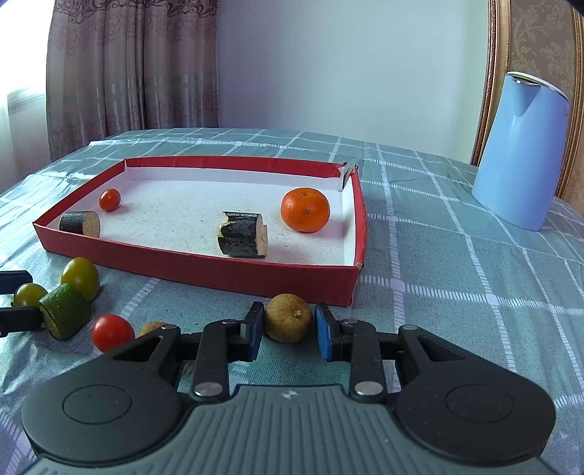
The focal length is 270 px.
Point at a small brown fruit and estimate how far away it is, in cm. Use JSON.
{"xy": [288, 315], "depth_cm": 13.2}
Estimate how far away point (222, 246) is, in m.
0.202
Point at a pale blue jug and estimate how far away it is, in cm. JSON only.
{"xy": [515, 182], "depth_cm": 29.5}
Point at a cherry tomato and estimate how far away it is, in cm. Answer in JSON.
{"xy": [112, 330], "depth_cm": 12.8}
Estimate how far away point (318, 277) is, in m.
0.167
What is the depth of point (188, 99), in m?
1.155
